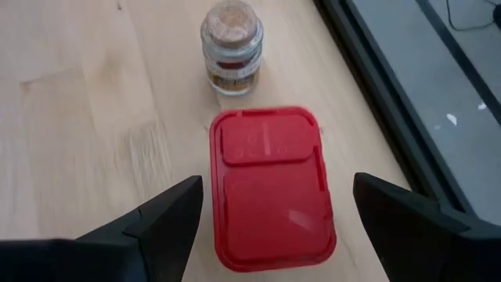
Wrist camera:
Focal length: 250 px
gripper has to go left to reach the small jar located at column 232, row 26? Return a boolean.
true
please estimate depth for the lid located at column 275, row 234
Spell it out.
four inches
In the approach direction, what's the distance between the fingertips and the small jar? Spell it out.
three inches
